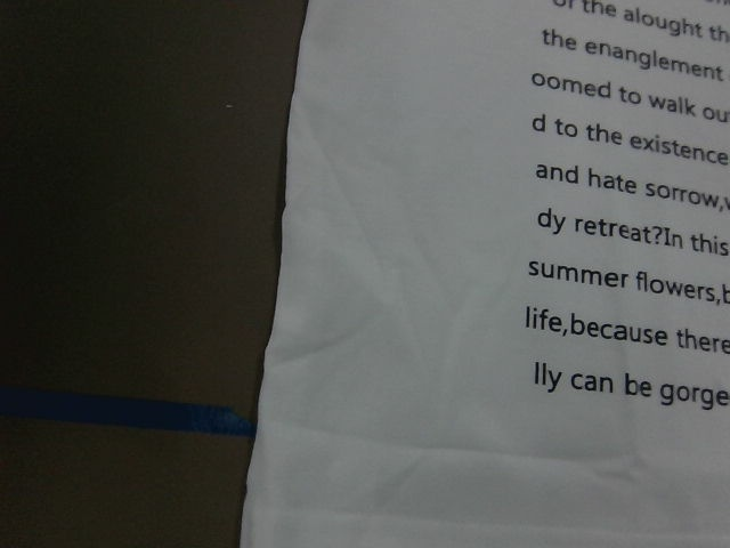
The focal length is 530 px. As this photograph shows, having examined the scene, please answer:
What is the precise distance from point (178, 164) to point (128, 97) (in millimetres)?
35

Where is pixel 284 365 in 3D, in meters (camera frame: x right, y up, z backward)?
(-0.031, -0.034, -0.202)

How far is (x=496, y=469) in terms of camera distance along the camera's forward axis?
8.10 inches

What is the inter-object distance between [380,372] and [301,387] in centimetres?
3.1

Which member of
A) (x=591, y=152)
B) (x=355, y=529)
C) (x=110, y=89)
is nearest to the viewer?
(x=355, y=529)

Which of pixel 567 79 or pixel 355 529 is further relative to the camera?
pixel 567 79

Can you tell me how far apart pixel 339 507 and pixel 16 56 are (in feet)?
0.71

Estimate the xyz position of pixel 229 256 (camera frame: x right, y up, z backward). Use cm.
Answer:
(-5.3, 0.8, -20.8)

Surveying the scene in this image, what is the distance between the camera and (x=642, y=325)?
0.23 m

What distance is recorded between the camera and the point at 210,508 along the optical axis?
0.623 ft

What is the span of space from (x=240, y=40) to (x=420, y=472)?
191 mm

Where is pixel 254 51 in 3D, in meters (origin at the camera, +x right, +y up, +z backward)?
(-0.047, 0.096, -0.226)

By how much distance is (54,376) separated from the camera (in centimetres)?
19.1

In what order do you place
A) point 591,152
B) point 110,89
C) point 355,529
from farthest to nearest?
point 591,152, point 110,89, point 355,529

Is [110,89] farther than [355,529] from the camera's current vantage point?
Yes

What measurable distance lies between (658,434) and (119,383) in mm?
213

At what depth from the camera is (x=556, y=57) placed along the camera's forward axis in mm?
247

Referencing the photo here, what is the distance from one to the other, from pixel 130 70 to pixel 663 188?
0.24 m

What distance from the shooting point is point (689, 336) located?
0.752 feet

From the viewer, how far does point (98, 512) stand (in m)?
0.18

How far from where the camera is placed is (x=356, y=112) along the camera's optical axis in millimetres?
227

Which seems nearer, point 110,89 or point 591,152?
point 110,89

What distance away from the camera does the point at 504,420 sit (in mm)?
211
